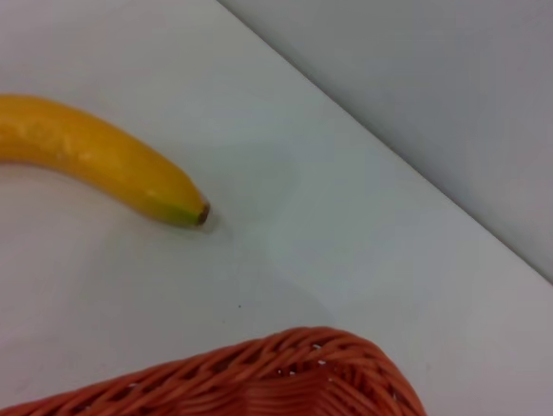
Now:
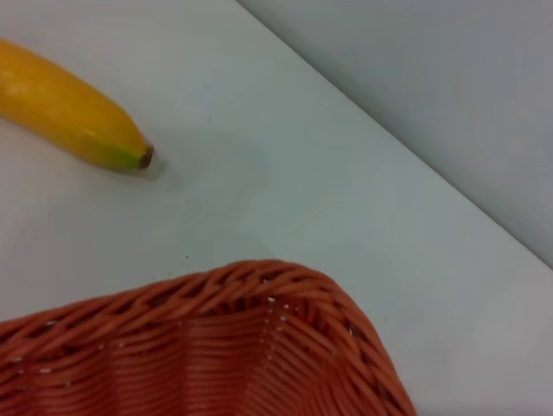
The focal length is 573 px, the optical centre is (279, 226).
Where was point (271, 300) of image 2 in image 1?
[321, 363]
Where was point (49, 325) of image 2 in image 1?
[130, 387]
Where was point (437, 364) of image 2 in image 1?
[477, 413]
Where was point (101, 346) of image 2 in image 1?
[172, 407]
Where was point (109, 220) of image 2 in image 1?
[170, 272]
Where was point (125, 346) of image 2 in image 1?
[192, 405]
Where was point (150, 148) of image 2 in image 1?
[207, 206]
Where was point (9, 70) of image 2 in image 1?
[83, 138]
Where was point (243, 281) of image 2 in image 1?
[296, 348]
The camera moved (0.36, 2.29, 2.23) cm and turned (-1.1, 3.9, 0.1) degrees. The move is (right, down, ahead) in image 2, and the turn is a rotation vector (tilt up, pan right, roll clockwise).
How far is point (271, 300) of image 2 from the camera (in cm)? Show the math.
Match in image 1: (321, 363)
Lens distortion: small
Corrected for the turn = (321, 363) rotated by (1.1, -3.9, -0.1) degrees = (282, 351)
Shift in y = 351 - 300 = 51 px
Pixels from centre = 351 - 226 = 125 px
Depth = (focal length * move down - pixels from centre * move ahead) / shift = (573 * 2.29 - 125 * 2.23) / 51 = (1312.17 - 278.75) / 51 = 1033.42 / 51 = 20.3 cm
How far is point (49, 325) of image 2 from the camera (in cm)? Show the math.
Match in image 1: (130, 387)
Lens distortion: small
Corrected for the turn = (130, 387) rotated by (1.1, -3.9, -0.1) degrees = (89, 379)
Shift in y = 379 - 325 = 54 px
Pixels from centre = 379 - 226 = 153 px
Depth = (focal length * move down - pixels from centre * move ahead) / shift = (573 * 2.29 - 153 * 2.23) / 54 = (1312.17 - 341.19) / 54 = 970.98 / 54 = 18.0 cm
